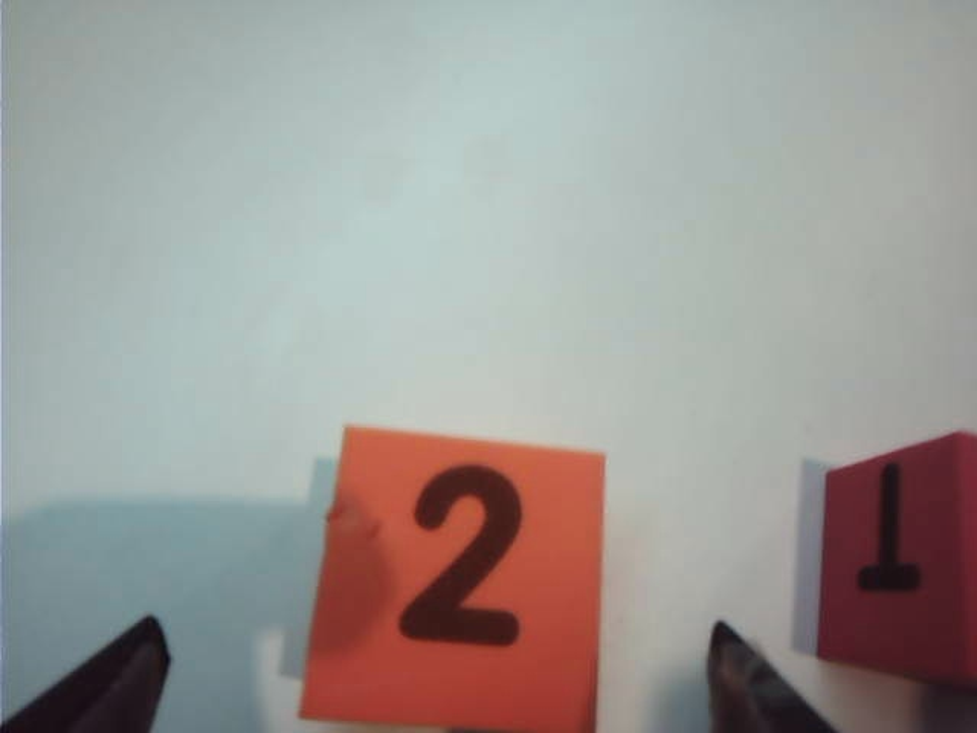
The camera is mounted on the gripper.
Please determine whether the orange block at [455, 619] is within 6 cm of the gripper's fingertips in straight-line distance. yes
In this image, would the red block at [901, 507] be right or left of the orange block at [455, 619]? right
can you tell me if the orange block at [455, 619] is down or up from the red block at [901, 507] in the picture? down
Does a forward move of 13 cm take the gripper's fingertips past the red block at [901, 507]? yes
